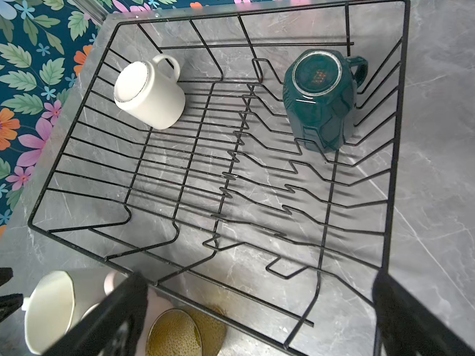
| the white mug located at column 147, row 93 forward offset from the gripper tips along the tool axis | 29 centimeters |
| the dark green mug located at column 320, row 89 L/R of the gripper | right |
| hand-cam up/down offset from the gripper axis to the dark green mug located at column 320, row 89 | 3 centimeters up |
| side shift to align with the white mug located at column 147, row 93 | 16 centimeters left |
